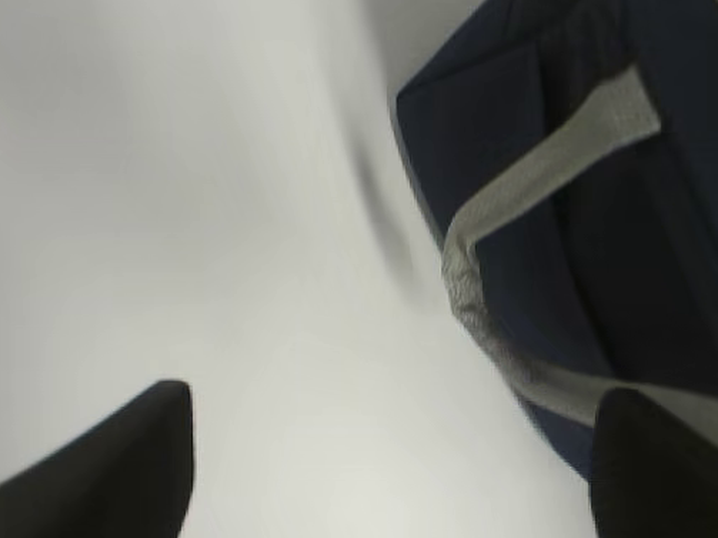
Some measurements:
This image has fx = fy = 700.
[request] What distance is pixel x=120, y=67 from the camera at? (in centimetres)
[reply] 35.1 cm.
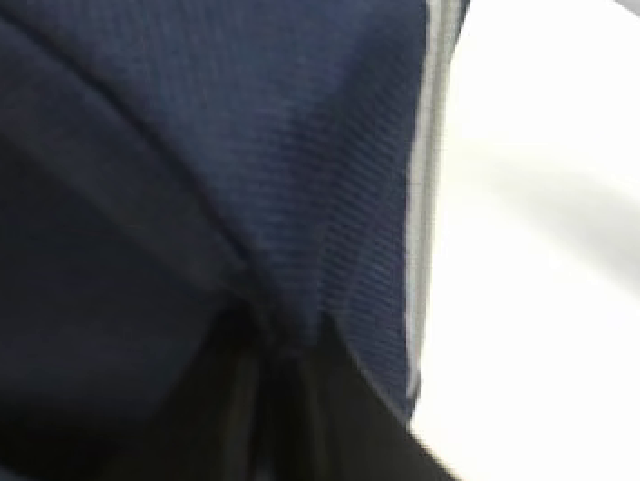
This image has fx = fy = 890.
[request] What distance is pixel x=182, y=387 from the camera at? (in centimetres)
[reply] 9.5 cm.
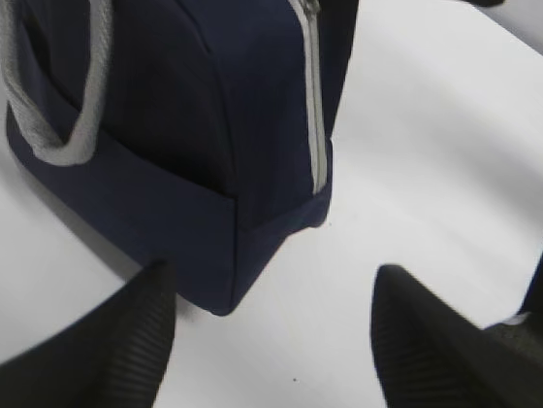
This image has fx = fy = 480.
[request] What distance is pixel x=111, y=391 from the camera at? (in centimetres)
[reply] 7.5 cm.
